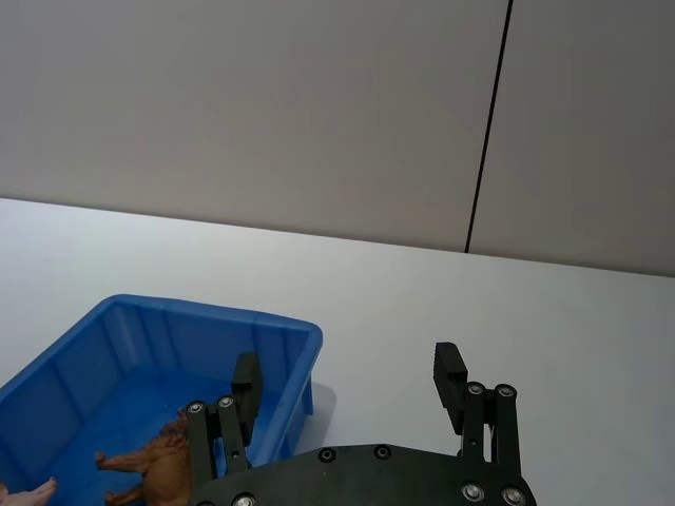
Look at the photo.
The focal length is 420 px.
From the lens, point (x=228, y=84) is about 49.2 centimeters away.
From the lens, point (x=245, y=15) is about 44.9 centimeters away.
The scene depth at point (x=537, y=206) is 47.4 centimeters.
The distance from the camera to point (x=412, y=381) is 34.9 centimeters.
In camera coordinates, point (x=80, y=221) has a depth of 58.8 centimeters.
From the lens, point (x=103, y=135) is about 56.6 centimeters away.
